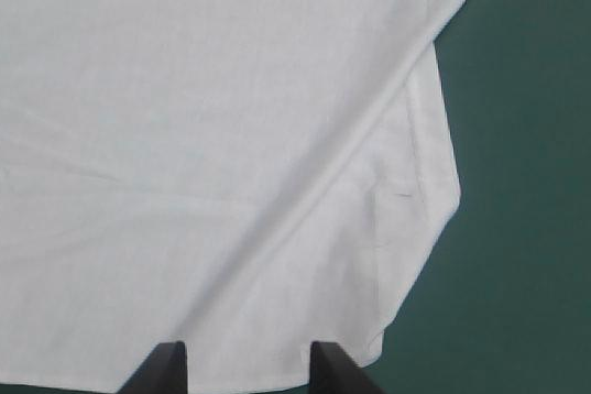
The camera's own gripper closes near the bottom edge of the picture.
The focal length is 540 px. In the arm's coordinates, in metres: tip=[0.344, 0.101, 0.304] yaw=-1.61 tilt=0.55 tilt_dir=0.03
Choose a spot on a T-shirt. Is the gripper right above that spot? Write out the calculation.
T-shirt: at (163, 165)
Going straight down, the gripper lands at: (252, 355)
Offset right in the picture ≈ -0.061 m
Offset up in the picture ≈ 0.125 m
Picture right, in the arm's axes = (cos(yaw), sin(yaw)) = (cos(-1.61), sin(-1.61)) = (-0.039, -0.999)
Picture up, in the arm's axes = (-sin(yaw), cos(yaw)) = (0.999, -0.039)
Move = offset right · picture right + offset up · picture up = -0.061 · (-0.039, -0.999) + 0.125 · (0.999, -0.039) = (0.127, 0.056) m
Goal = tip + move = (0.344, 0.101) + (0.127, 0.056) = (0.471, 0.157) m
Distance to move = √(0.127² + 0.056²) = 0.139 m
Lined up (within 0.02 m)? 0.139 ≥ 0.02, so no
